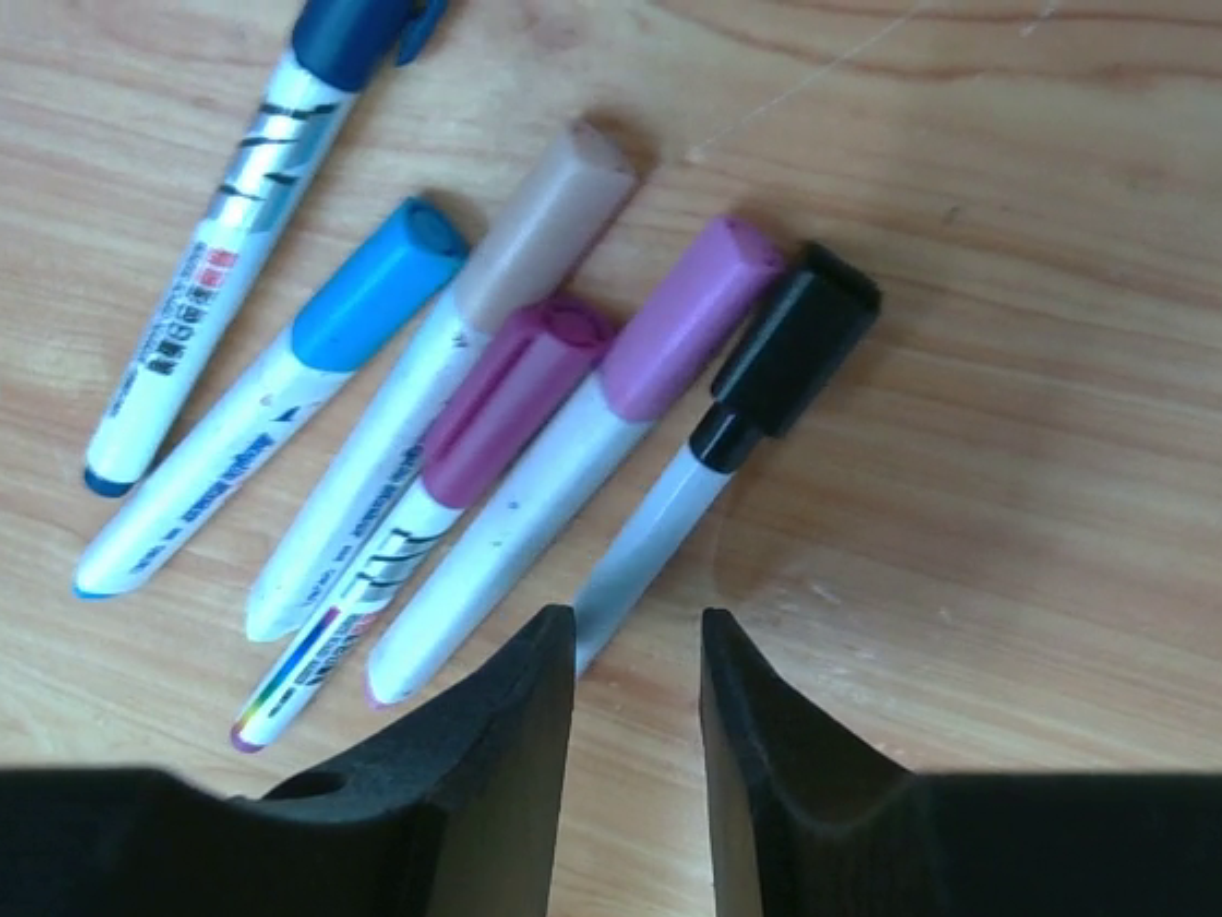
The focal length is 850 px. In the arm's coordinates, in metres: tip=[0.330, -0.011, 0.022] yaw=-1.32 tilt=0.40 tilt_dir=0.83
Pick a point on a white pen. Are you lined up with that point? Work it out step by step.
White pen: pixel (404, 263)
Where the gripper would land: (649, 599)
Gap right in the image ~ -0.032 m
Gap up in the image ~ 0.063 m
Image right, in the arm's axes = (cos(yaw), sin(yaw)) = (cos(-1.32), sin(-1.32)) = (0.248, -0.969)
Image up, in the arm's axes = (-sin(yaw), cos(yaw)) = (0.969, 0.248)
Move = gap right * image right + gap up * image up = -0.032 * (0.248, -0.969) + 0.063 * (0.969, 0.248) = (0.053, 0.047) m
Goal = tip + move = (0.330, -0.011) + (0.053, 0.047) = (0.383, 0.036) m
Length of the move = sqrt(0.053**2 + 0.047**2) = 0.071 m
Lined up (within 0.02 m)? 0.071 >= 0.02, so no
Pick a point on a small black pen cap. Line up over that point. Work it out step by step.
Small black pen cap: pixel (821, 306)
Where the gripper would land: (649, 599)
Gap right in the image ~ 0.027 m
Gap up in the image ~ 0.061 m
Image right, in the arm's axes = (cos(yaw), sin(yaw)) = (cos(-1.32), sin(-1.32)) = (0.248, -0.969)
Image up, in the arm's axes = (-sin(yaw), cos(yaw)) = (0.969, 0.248)
Move = gap right * image right + gap up * image up = 0.027 * (0.248, -0.969) + 0.061 * (0.969, 0.248) = (0.066, -0.011) m
Goal = tip + move = (0.330, -0.011) + (0.066, -0.011) = (0.396, -0.022) m
Length of the move = sqrt(0.066**2 + (-0.011)**2) = 0.067 m
Lined up already (within 0.02 m)? 0.067 >= 0.02, so no
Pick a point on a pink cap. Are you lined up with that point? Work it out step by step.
Pink cap: pixel (695, 306)
Where the gripper would land: (649, 599)
Gap right in the image ~ 0.010 m
Gap up in the image ~ 0.059 m
Image right, in the arm's axes = (cos(yaw), sin(yaw)) = (cos(-1.32), sin(-1.32)) = (0.248, -0.969)
Image up, in the arm's axes = (-sin(yaw), cos(yaw)) = (0.969, 0.248)
Move = gap right * image right + gap up * image up = 0.010 * (0.248, -0.969) + 0.059 * (0.969, 0.248) = (0.060, 0.005) m
Goal = tip + move = (0.330, -0.011) + (0.060, 0.005) = (0.390, -0.006) m
Length of the move = sqrt(0.060**2 + 0.005**2) = 0.060 m
Lined up (within 0.02 m)? 0.060 >= 0.02, so no
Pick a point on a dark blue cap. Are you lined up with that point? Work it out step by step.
Dark blue cap: pixel (341, 38)
Where the gripper would land: (649, 599)
Gap right in the image ~ -0.037 m
Gap up in the image ~ 0.091 m
Image right, in the arm's axes = (cos(yaw), sin(yaw)) = (cos(-1.32), sin(-1.32)) = (0.248, -0.969)
Image up, in the arm's axes = (-sin(yaw), cos(yaw)) = (0.969, 0.248)
Move = gap right * image right + gap up * image up = -0.037 * (0.248, -0.969) + 0.091 * (0.969, 0.248) = (0.079, 0.058) m
Goal = tip + move = (0.330, -0.011) + (0.079, 0.058) = (0.409, 0.047) m
Length of the move = sqrt(0.079**2 + 0.058**2) = 0.098 m
Lined up (within 0.02 m)? 0.098 >= 0.02, so no
